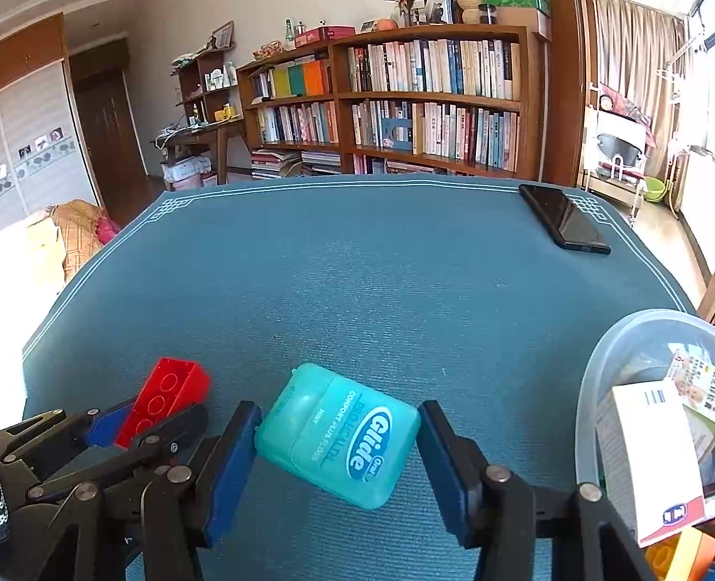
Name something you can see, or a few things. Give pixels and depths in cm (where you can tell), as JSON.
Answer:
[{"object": "clear plastic tub", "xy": [595, 375]}, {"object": "teal Glide floss box", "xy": [339, 436], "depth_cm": 9.9}, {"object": "black phone", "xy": [562, 217], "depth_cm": 35.4}]

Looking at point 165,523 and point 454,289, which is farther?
point 454,289

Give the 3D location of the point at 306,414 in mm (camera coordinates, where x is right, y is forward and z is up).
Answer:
(-16, 104, -40)

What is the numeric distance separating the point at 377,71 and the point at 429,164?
45.2 centimetres

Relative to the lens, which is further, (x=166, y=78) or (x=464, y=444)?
(x=166, y=78)

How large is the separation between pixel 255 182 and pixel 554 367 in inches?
19.82

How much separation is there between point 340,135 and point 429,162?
0.46 m

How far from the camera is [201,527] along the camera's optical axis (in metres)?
0.05

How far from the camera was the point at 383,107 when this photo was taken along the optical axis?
1.23 m

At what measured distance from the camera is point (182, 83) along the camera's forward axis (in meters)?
2.10

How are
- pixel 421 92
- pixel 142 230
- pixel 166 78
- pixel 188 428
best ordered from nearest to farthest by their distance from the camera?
pixel 188 428 < pixel 142 230 < pixel 421 92 < pixel 166 78

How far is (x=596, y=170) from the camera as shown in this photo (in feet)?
7.45

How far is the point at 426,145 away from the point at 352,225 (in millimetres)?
989

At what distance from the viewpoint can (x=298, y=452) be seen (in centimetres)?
9.5

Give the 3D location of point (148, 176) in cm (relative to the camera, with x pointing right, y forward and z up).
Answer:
(-291.0, 389.9, 169.5)

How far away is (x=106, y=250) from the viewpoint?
15.72 inches

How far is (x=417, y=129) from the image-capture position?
3.848 feet

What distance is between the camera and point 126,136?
362.4cm
